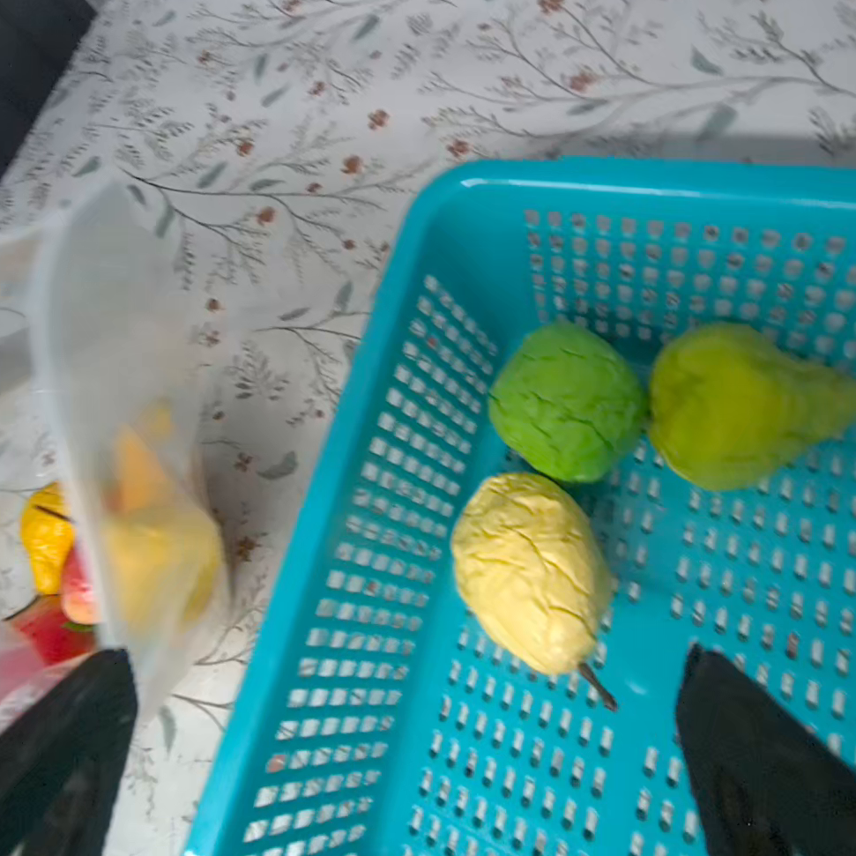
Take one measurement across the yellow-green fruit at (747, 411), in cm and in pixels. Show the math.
Physical span ~ 6.0 cm
Edges: (710, 488), (777, 349)
Span in the image = sqrt((777 - 710)**2 + (488 - 349)**2) = 154 px
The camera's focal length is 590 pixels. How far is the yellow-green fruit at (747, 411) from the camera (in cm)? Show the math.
Depth = focal length * physical span / span in the image = 590 * 6.0 / 154 = 23.0 cm
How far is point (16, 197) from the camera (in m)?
0.57
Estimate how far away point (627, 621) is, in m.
0.27
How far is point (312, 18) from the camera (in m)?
0.52
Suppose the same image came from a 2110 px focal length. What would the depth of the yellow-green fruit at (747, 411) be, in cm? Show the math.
Depth = focal length * physical span / span in the image = 2110 * 6.0 / 154 = 82.2 cm
